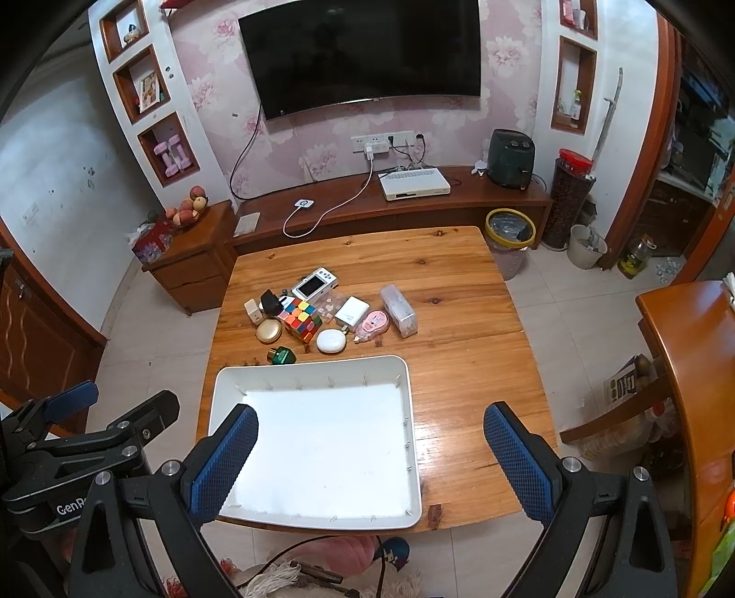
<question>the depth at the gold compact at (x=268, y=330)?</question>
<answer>Approx. 0.528 meters</answer>
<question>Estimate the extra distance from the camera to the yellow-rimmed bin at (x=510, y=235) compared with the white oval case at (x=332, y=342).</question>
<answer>Approx. 0.701 meters</answer>
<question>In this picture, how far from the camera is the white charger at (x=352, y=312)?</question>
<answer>Approx. 0.516 meters</answer>
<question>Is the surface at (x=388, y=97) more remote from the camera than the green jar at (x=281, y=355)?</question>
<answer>Yep</answer>
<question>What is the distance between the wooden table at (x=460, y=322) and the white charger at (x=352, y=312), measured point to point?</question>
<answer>Approx. 0.201 meters</answer>
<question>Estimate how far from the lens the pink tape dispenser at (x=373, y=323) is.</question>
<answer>Approx. 0.509 meters</answer>
